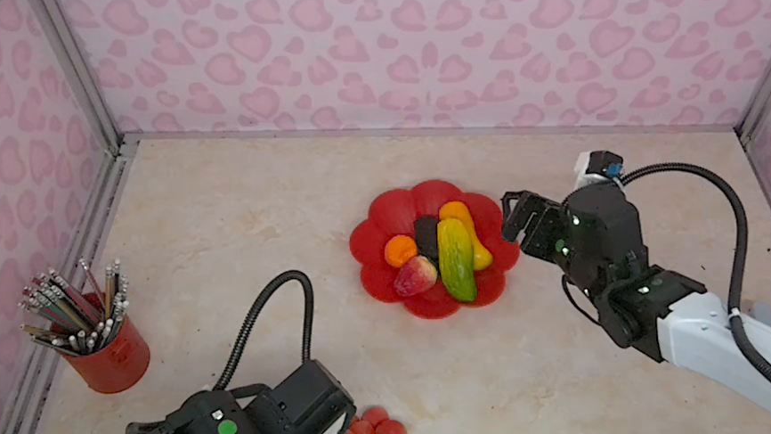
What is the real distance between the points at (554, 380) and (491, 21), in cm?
57.1
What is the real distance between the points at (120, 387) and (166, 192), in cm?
36.7
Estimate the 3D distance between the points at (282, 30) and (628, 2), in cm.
56.2
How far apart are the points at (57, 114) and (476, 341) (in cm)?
77.2
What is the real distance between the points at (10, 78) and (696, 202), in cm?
110.8
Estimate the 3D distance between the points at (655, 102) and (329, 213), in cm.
62.9
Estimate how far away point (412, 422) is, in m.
0.889
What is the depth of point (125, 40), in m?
1.118
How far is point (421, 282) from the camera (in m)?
0.989
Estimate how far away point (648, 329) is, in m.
0.624
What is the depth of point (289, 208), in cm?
112.8
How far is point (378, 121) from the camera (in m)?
1.251
